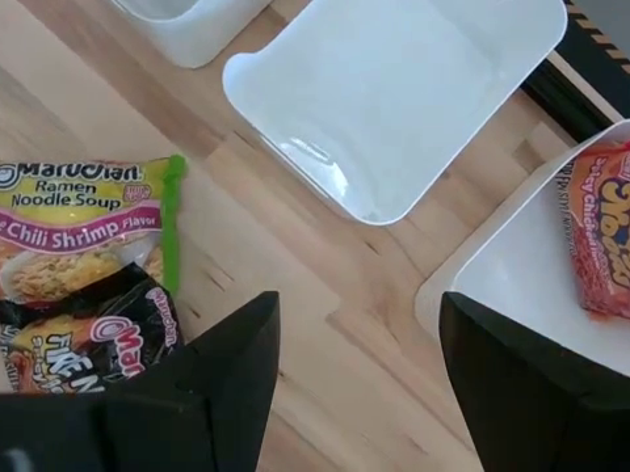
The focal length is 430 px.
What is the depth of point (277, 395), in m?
0.323
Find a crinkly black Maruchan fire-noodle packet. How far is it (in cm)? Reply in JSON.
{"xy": [79, 342], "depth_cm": 26.4}
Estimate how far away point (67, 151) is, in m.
0.321
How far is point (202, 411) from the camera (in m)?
0.061
